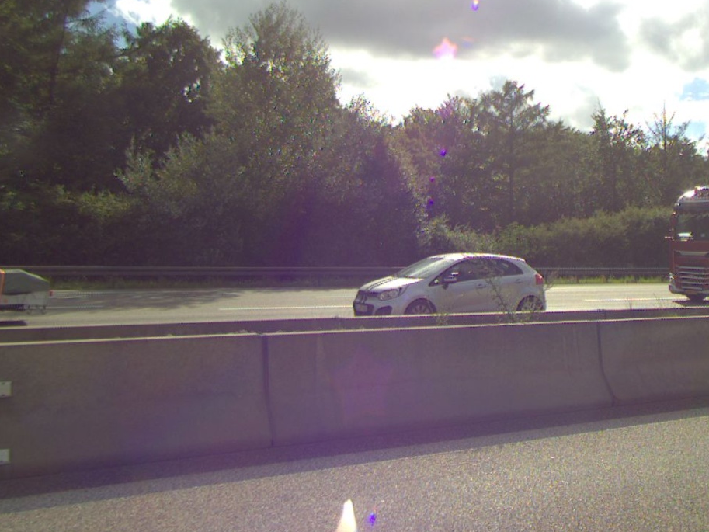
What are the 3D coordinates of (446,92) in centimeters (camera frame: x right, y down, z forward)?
(899, -1604, 7298)

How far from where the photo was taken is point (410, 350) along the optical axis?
263 inches

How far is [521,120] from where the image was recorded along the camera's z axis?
207ft

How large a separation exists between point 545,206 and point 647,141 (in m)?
11.5

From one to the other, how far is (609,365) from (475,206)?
55295 millimetres

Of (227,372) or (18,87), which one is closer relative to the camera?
(227,372)

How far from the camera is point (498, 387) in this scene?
6.90 meters

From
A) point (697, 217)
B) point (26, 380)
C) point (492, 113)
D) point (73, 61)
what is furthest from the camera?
point (492, 113)

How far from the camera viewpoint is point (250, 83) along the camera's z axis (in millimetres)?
32269

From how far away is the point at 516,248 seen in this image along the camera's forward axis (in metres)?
40.9

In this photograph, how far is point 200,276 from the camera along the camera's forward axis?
1188 inches

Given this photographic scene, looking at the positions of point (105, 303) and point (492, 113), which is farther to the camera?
point (492, 113)

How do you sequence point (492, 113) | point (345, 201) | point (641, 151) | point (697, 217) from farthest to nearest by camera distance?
point (641, 151)
point (492, 113)
point (345, 201)
point (697, 217)

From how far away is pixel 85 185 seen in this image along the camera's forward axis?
40.2 meters

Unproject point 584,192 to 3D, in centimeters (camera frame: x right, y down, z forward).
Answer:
(2120, -655, 6874)

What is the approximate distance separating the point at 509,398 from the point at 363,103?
34374 millimetres

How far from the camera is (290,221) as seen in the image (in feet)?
120

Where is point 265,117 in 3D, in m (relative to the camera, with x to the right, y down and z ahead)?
(-3.93, -6.47, 34.95)

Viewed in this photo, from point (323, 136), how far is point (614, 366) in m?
31.7

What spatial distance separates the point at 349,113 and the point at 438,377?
113 feet

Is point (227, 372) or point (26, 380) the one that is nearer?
point (26, 380)

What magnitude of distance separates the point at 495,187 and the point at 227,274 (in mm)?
38170

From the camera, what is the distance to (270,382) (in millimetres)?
6058
